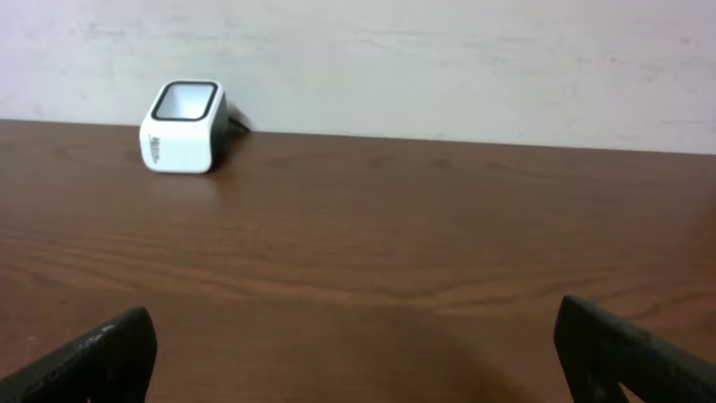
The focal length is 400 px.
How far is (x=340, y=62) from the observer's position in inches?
21.64

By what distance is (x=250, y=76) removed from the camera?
56.7 centimetres

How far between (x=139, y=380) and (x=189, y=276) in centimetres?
27.3

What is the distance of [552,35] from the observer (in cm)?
51.8

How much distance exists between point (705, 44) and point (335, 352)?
604 millimetres

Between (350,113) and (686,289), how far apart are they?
0.43 m

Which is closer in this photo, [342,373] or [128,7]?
[342,373]

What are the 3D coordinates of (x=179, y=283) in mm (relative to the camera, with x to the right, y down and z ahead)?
(-153, 70, 334)

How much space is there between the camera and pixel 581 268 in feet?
1.21

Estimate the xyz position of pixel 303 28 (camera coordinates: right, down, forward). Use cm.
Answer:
(-7.4, -23.5, 52.9)

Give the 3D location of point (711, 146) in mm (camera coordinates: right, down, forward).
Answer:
(517, -80, 587)

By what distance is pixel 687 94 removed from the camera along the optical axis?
55.0 cm

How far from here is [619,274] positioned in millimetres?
363

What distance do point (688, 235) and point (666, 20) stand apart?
0.925 feet

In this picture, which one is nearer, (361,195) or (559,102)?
(361,195)

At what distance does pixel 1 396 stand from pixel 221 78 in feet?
1.89

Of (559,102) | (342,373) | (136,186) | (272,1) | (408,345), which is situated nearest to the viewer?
(342,373)

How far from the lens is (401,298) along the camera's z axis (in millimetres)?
329

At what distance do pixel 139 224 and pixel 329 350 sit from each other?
25.0 centimetres

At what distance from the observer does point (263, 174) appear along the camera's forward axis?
0.49 metres

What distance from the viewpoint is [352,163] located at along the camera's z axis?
529mm

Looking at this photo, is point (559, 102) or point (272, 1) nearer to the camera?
point (272, 1)

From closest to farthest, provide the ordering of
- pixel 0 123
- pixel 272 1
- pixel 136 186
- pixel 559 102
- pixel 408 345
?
pixel 408 345
pixel 136 186
pixel 272 1
pixel 559 102
pixel 0 123
